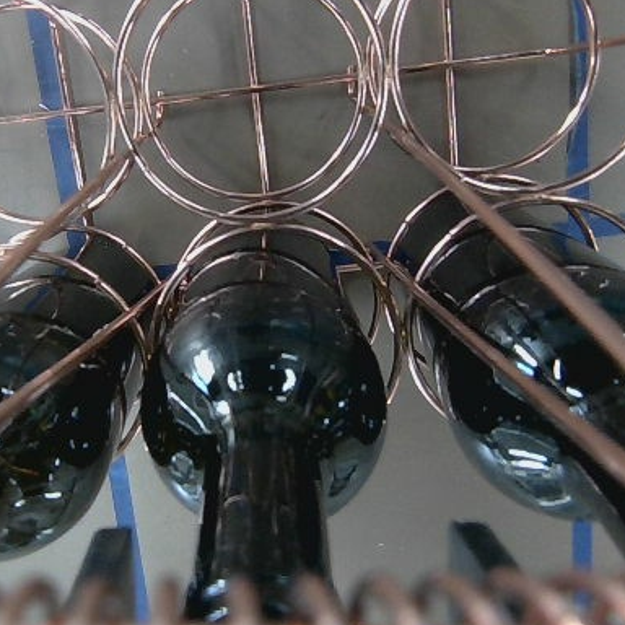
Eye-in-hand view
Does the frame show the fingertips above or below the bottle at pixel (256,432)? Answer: Below.
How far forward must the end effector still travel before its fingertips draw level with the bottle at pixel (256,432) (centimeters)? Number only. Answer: 1.5
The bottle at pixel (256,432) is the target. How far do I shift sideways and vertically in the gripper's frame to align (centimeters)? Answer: left by 0.7 / up by 2.3
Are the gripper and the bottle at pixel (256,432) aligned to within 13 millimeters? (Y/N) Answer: N.
